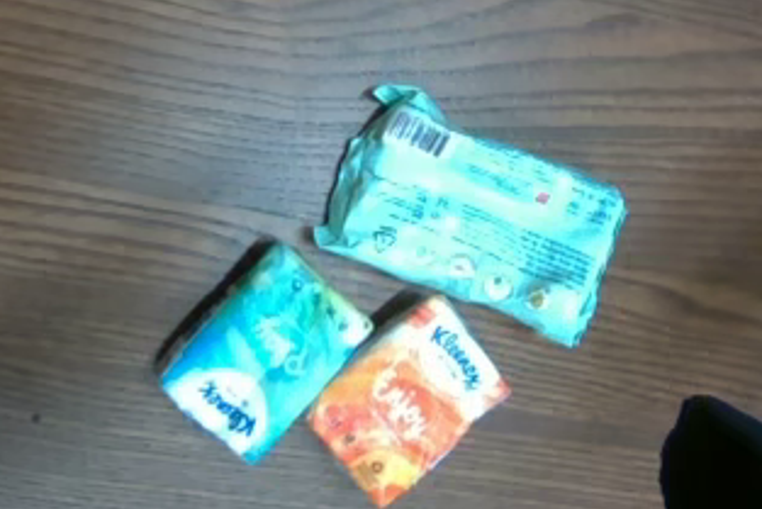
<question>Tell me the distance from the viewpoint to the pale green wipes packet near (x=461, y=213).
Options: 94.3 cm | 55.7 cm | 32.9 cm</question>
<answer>32.9 cm</answer>
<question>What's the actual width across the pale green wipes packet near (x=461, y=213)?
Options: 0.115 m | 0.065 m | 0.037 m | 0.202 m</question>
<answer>0.065 m</answer>
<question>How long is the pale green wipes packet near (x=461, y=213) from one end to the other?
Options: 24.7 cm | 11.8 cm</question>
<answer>11.8 cm</answer>
